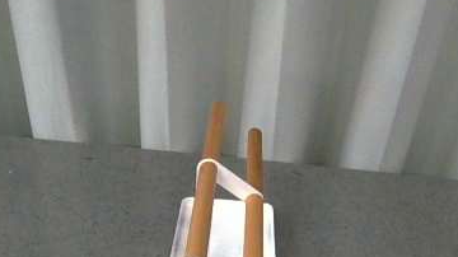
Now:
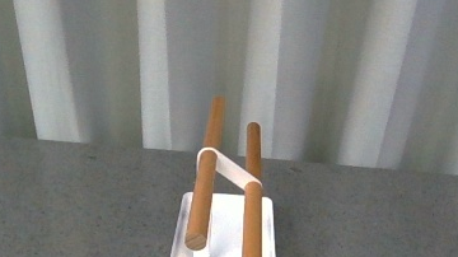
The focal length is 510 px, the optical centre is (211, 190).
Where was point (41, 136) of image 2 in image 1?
[36, 135]
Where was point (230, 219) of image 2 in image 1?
[230, 228]
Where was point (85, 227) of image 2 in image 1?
[81, 233]
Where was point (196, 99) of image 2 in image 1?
[196, 100]
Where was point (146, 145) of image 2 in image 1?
[144, 146]
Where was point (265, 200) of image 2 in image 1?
[266, 208]
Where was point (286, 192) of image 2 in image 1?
[287, 197]
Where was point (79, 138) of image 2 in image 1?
[75, 137]
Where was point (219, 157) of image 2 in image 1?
[219, 168]
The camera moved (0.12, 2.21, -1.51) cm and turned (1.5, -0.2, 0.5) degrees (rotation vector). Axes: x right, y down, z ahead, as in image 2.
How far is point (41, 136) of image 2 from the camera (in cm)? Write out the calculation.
In image 1: (36, 135)
Lens distortion: small
With the camera's turn undone = (36, 135) rotated by (-1.5, 0.2, -0.5) degrees = (38, 150)
Parallax in y = 150 - 136 = 14 px
Pixels from centre = 150 - 190 = -40 px
Depth = (focal length × move down - pixels from centre × move ahead) / parallax = (510 × 2.21 - (-40) × (-1.51)) / 14 = (1127.1 - 60.4) / 14 = 1066.7 / 14 = 76.2 cm
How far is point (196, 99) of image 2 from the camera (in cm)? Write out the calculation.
In image 1: (196, 100)
Lens distortion: small
With the camera's turn undone = (196, 100) rotated by (-1.5, 0.2, -0.5) degrees = (197, 114)
Parallax in y = 114 - 99 = 15 px
Pixels from centre = 114 - 190 = -76 px
Depth = (focal length × move down - pixels from centre × move ahead) / parallax = (510 × 2.21 - (-76) × (-1.51)) / 15 = (1127.1 - 114.76) / 15 = 1012.34 / 15 = 67.5 cm
